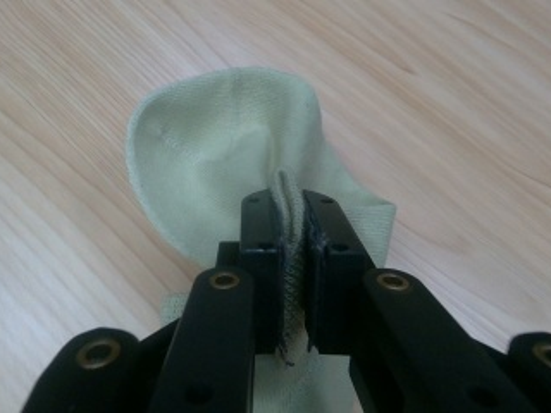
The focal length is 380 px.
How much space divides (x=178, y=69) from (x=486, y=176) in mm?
165

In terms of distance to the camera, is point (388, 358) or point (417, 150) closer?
point (388, 358)

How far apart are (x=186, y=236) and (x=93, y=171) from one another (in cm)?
7.6

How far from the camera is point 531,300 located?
0.18m

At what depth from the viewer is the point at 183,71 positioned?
0.19 meters

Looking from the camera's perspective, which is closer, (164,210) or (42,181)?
(164,210)

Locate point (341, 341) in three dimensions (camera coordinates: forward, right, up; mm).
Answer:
(82, 14, -29)

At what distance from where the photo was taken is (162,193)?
120 mm

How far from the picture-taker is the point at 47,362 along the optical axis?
0.464 feet

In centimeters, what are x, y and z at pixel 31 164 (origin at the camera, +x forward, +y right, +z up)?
(16.2, -11.1, 1.9)

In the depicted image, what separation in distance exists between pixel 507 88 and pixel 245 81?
0.17m

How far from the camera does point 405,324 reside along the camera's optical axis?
0.06 metres

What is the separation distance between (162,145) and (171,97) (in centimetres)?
1.6

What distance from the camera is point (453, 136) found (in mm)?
200

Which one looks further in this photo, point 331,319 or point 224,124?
point 224,124

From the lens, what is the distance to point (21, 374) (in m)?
0.14

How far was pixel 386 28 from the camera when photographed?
214mm
